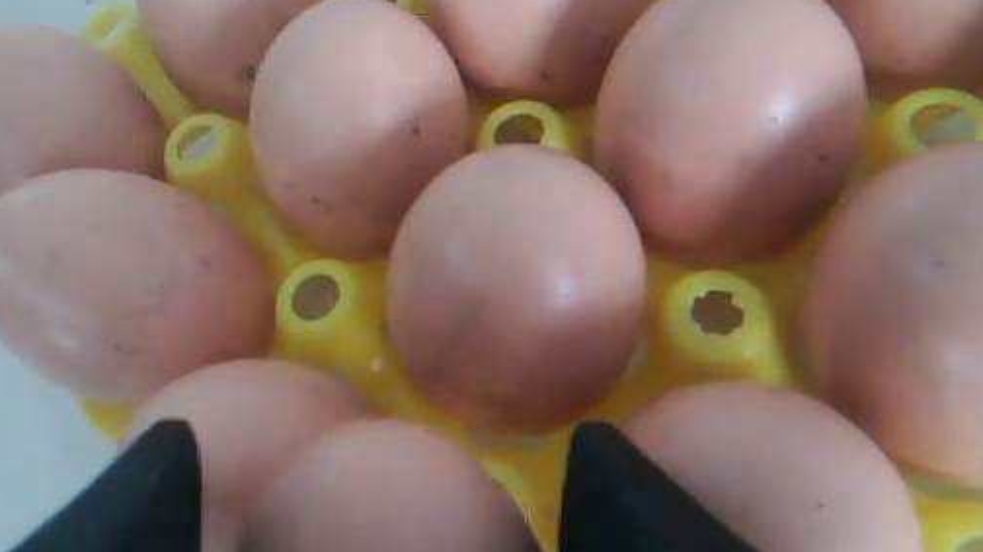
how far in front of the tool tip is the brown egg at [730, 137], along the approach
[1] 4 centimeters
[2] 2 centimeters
1

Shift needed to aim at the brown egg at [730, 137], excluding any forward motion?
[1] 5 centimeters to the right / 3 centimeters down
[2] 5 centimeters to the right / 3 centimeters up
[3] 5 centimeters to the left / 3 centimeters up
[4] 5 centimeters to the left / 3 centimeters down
2

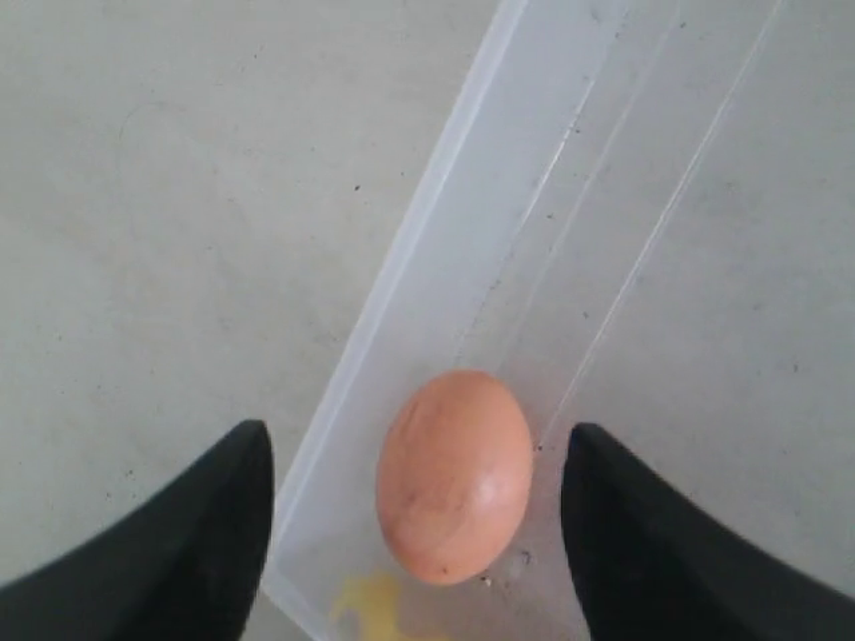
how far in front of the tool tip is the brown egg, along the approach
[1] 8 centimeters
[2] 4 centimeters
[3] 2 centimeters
2

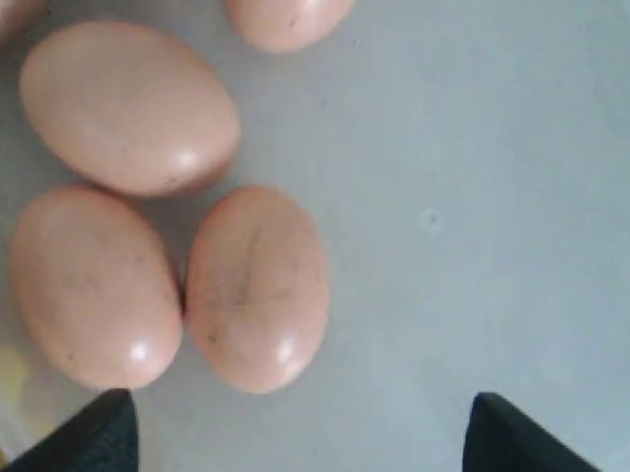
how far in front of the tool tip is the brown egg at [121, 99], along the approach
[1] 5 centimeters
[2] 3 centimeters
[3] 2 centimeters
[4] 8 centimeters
1

